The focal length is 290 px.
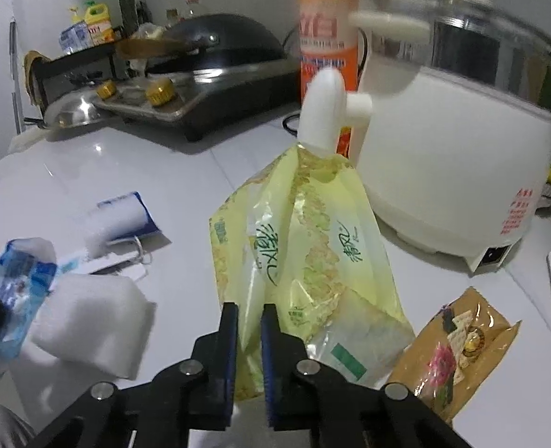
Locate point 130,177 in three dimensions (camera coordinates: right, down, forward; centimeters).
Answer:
(-17.5, -5.9, 31.7)

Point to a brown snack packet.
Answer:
(458, 344)

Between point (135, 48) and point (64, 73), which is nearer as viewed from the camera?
point (135, 48)

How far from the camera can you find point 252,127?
420mm

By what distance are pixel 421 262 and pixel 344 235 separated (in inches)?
4.16

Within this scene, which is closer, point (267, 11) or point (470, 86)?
point (470, 86)

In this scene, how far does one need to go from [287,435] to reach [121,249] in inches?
7.18

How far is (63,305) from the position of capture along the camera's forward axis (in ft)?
0.43

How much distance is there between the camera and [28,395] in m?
0.11

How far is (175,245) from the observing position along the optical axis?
22.3cm

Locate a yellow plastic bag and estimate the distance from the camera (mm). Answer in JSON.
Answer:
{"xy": [299, 250], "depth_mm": 125}

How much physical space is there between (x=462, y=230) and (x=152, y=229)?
23.6 cm

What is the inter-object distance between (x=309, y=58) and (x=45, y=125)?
65.0 centimetres

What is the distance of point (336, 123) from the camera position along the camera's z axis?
18.3 cm

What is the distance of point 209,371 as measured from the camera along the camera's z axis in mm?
74

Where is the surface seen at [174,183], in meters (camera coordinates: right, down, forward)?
(-0.109, -0.044, 0.299)

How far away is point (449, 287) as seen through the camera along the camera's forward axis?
0.18m

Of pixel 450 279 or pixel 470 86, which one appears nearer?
pixel 470 86

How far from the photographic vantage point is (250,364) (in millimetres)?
101
